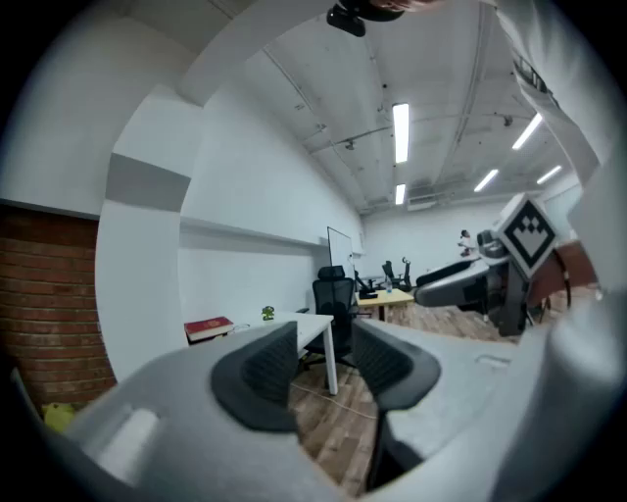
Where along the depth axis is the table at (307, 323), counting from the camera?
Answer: Depth: 0.97 metres.
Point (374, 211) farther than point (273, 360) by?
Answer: It's 4.56 metres farther away.
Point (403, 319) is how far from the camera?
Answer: Its depth is about 2.20 metres.
